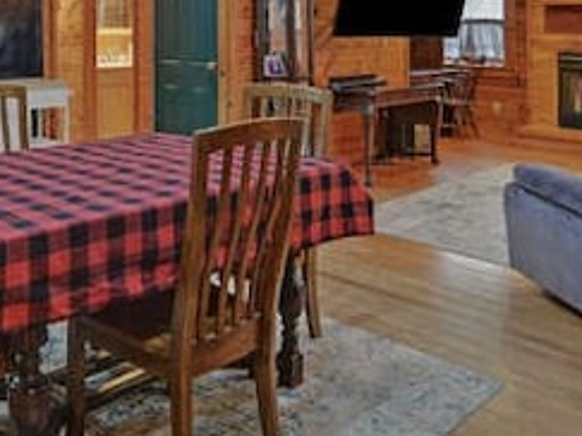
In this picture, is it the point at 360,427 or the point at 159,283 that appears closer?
the point at 159,283

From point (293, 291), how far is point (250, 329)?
52 cm

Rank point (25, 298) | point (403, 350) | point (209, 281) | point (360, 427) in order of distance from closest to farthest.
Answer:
point (25, 298), point (209, 281), point (360, 427), point (403, 350)

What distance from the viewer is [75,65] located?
22.3 feet

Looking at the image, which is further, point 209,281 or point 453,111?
point 453,111

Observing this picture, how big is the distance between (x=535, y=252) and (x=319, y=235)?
1.67 meters

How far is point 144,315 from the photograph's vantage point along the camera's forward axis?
217 centimetres

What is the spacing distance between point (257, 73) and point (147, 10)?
1110 millimetres

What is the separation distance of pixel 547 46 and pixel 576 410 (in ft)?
23.2

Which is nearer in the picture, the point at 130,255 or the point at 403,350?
the point at 130,255

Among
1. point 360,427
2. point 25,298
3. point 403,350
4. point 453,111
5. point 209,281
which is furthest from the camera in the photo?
point 453,111

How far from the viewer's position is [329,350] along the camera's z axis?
10.4 ft

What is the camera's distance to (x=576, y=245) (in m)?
3.68

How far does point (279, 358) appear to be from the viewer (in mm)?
2834

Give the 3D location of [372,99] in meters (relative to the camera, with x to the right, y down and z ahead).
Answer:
(0.61, -0.95, 6.48)

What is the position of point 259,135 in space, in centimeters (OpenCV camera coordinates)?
(-8, -20, 195)

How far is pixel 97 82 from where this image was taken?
6728 mm

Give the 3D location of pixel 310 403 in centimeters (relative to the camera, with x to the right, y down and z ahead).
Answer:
(4, 59, 274)

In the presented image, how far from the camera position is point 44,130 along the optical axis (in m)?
5.62

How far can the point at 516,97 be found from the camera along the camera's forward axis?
9916 mm

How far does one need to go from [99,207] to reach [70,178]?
0.39 m

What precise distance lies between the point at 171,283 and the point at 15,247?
47 centimetres

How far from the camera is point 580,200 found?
3669mm
